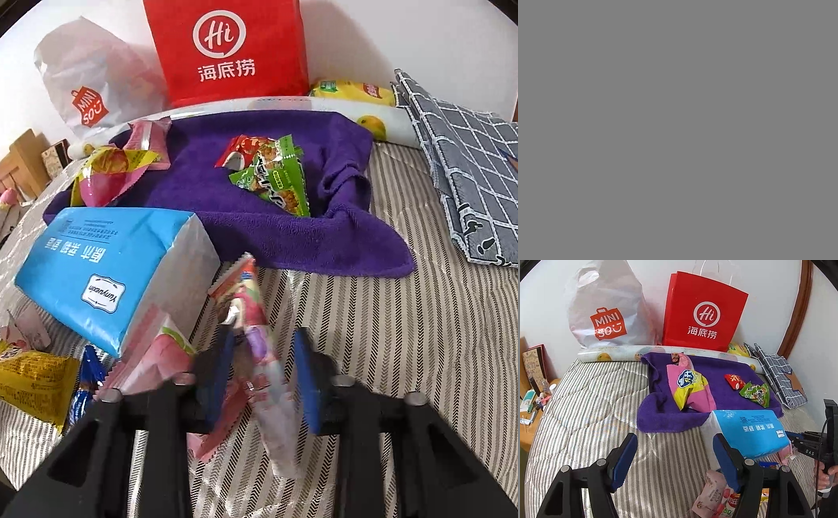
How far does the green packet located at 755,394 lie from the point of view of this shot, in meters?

About 0.307 meters.

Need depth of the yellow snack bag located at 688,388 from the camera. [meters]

About 0.231 meters.

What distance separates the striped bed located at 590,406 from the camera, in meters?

About 0.225 meters.

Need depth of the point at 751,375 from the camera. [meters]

About 0.400 meters.

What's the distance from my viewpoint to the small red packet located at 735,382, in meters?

About 0.338 meters.

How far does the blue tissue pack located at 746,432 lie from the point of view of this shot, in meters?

About 0.175 meters.

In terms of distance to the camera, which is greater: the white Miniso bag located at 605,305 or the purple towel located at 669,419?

The white Miniso bag.

